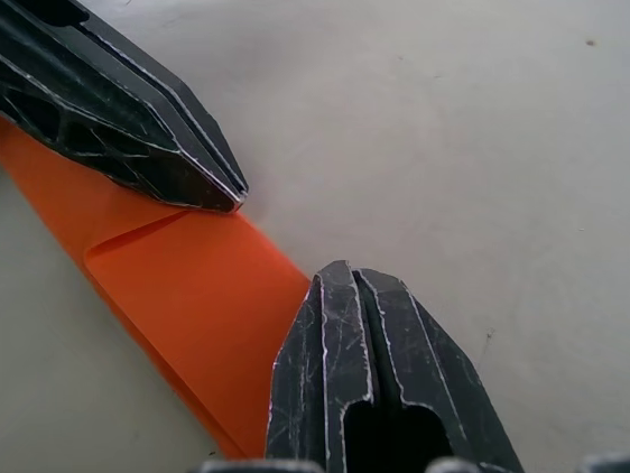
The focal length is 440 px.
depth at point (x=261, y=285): 0.105 m
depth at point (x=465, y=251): 0.122 m
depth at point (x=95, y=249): 0.106 m
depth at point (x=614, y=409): 0.100 m
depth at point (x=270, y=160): 0.135 m
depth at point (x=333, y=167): 0.135 m
